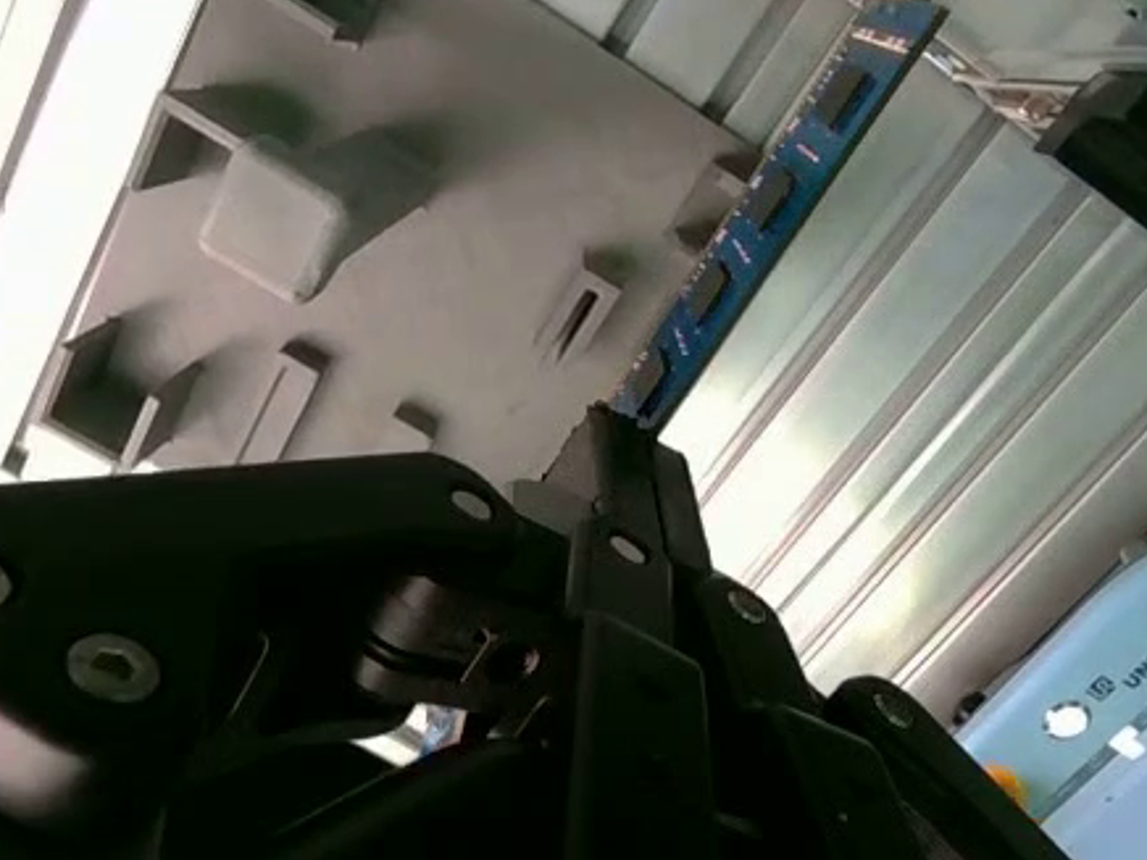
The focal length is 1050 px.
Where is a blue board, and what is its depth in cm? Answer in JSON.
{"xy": [887, 38], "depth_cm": 16.9}
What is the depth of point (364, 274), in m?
0.372
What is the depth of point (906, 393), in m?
0.386
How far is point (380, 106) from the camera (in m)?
0.347
